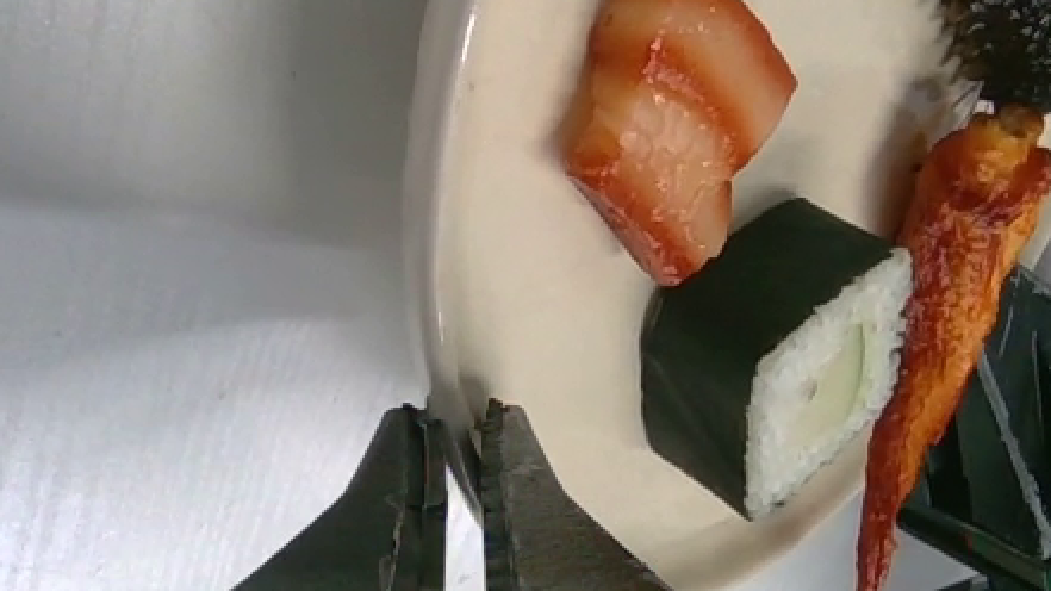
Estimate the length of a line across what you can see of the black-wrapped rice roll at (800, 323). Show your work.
Actual size ~ 5.2 cm
Endpoints: (661, 454), (887, 243)
Apparent size = sqrt((887 - 661)**2 + (454 - 243)**2) = 309 px
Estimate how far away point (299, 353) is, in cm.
16.7
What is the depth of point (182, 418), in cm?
16.0
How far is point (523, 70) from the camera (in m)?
0.137
